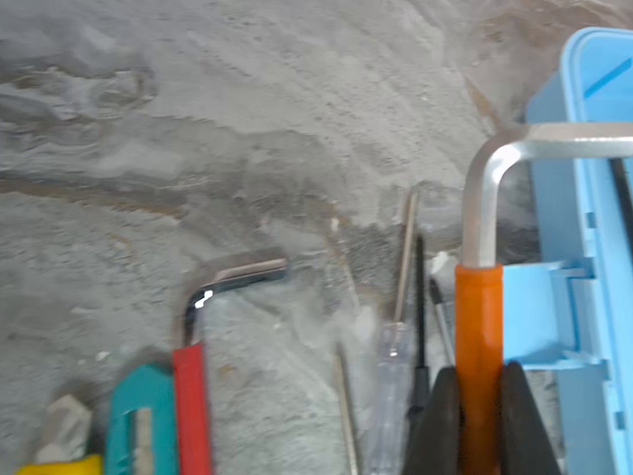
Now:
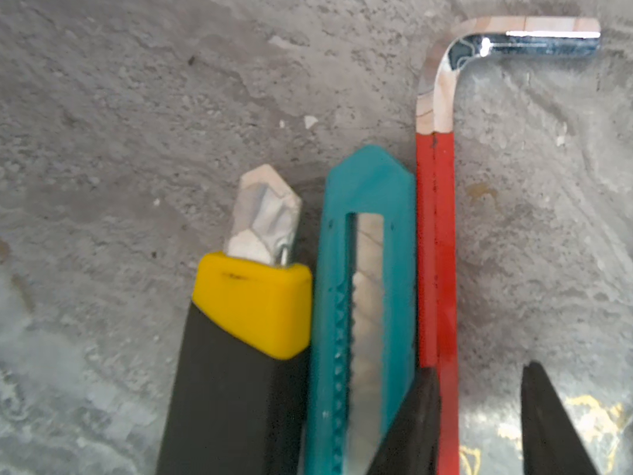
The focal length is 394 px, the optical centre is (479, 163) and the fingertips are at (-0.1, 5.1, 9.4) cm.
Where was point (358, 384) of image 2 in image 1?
out of view
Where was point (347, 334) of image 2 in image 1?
out of view
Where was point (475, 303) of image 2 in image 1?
[227, 443]
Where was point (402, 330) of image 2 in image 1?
out of view
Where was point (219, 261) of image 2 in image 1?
[29, 469]
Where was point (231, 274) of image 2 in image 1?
out of view
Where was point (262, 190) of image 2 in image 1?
[64, 413]
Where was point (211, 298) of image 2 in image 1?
out of view
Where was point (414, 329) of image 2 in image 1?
[177, 474]
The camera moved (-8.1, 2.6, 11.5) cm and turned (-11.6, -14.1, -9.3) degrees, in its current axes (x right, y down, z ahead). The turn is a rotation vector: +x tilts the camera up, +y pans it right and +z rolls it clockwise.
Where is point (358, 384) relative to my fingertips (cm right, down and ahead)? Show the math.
Match in image 1: out of view, so can't triangulate
Estimated depth ≈ 10.4 cm
Right of the camera ≈ -3.2 cm
Down from the camera ≈ 5.4 cm
Offset = (right, down, depth) - fingertips = (-3.2, 5.4, 10.4) - (-0.1, 5.1, 9.4) = (-3.1, 0.3, 1.0) cm
Would closing now pinch that exact spot? maybe
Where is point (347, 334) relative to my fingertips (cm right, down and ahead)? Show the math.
Match in image 1: out of view, so can't triangulate
Estimated depth ≈ 10.4 cm
Right of the camera ≈ -3.5 cm
Down from the camera ≈ 4.2 cm
Offset = (right, down, depth) - fingertips = (-3.5, 4.2, 10.4) - (-0.1, 5.1, 9.4) = (-3.4, -0.9, 1.0) cm
Would closing now pinch that exact spot? maybe
